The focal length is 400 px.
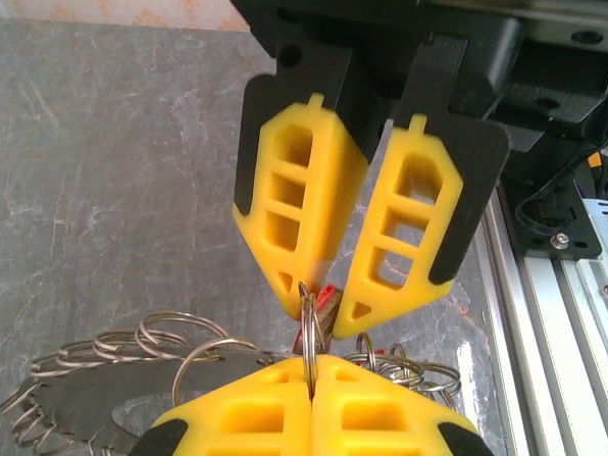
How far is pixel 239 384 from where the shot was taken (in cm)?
7.8

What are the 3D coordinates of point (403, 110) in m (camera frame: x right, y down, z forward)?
(0.023, -0.027, 0.091)

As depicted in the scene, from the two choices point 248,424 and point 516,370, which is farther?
point 516,370

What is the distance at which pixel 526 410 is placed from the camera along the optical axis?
25.9 cm

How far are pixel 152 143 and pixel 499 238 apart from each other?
13.68 inches

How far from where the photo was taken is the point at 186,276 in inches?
12.53

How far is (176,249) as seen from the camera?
335 mm

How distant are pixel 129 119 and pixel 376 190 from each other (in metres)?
0.419

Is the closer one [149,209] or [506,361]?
[506,361]

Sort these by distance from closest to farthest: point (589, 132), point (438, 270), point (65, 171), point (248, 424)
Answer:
point (248, 424), point (438, 270), point (589, 132), point (65, 171)

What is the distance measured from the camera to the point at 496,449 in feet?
0.800

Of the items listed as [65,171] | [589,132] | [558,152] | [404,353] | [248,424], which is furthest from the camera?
[65,171]

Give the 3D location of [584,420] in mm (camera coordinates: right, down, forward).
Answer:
(180, 124, 254)

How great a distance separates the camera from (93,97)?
468mm

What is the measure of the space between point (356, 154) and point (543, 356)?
245mm

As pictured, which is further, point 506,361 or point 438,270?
point 506,361

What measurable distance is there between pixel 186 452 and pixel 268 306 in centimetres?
24.7

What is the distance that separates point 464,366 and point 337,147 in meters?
0.229

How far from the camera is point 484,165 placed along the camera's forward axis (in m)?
0.086

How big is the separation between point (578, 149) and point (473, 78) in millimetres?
306

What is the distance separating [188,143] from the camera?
418mm

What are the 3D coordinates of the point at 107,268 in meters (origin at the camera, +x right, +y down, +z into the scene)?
(-0.158, 0.033, 0.322)

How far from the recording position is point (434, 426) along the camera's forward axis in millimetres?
62
